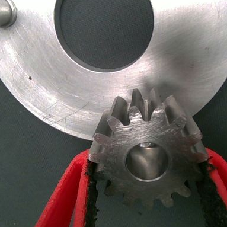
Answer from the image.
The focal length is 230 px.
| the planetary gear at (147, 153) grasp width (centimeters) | 3.8 |
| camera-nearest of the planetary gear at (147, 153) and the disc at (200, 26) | planetary gear |
